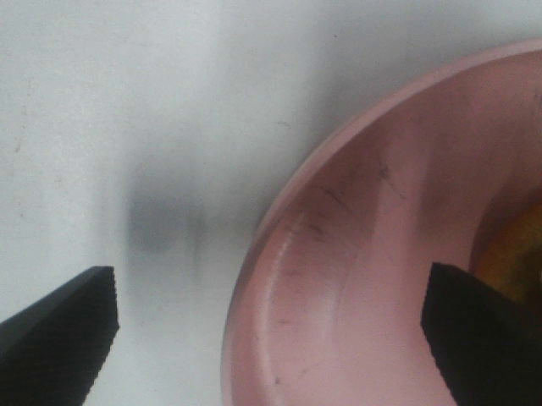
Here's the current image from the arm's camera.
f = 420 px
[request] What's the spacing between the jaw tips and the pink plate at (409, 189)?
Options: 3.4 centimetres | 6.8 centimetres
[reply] 6.8 centimetres
